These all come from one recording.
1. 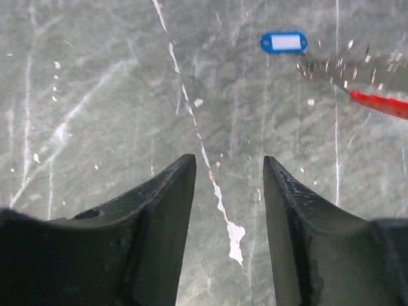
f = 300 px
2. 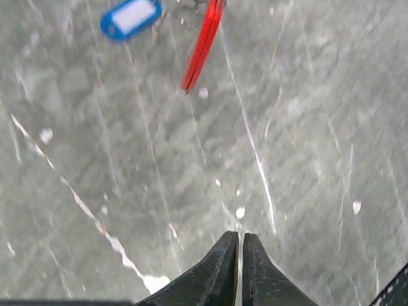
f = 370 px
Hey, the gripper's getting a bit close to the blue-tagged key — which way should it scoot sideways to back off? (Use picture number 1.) left
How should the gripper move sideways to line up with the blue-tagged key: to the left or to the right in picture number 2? left
